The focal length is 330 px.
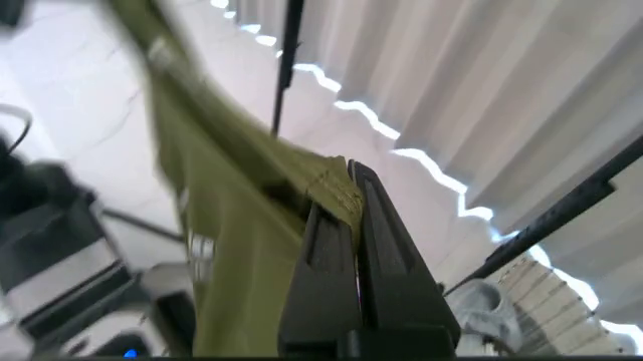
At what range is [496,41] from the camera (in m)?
1.144

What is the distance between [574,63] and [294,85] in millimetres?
1228

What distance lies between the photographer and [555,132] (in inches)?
43.24

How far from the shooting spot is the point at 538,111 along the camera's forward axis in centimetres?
112.4

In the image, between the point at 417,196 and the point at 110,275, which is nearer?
the point at 110,275

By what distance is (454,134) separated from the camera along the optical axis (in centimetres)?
142.0

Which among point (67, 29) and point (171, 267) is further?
point (67, 29)

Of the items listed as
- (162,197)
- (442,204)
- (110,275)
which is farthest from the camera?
(442,204)

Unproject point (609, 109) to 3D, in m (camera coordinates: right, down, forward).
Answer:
(0.891, -0.217, 0.971)

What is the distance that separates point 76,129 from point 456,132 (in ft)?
5.134

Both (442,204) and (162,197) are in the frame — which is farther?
(442,204)

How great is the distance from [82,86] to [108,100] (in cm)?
14.7

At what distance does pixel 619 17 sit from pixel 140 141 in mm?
1633

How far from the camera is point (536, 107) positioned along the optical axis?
1130 millimetres

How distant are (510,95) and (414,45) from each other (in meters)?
0.443

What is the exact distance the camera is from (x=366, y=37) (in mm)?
1502

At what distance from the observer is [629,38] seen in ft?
2.889

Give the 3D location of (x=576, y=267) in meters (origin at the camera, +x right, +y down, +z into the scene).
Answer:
(1.025, 0.342, 1.262)

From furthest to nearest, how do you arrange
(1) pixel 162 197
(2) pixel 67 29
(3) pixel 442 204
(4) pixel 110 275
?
(2) pixel 67 29 > (3) pixel 442 204 > (1) pixel 162 197 > (4) pixel 110 275

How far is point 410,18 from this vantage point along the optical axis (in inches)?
52.77

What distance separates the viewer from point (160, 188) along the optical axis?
3.859ft

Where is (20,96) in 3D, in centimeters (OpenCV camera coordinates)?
(-121.9, -34.7, 132.4)

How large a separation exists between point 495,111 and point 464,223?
481 mm
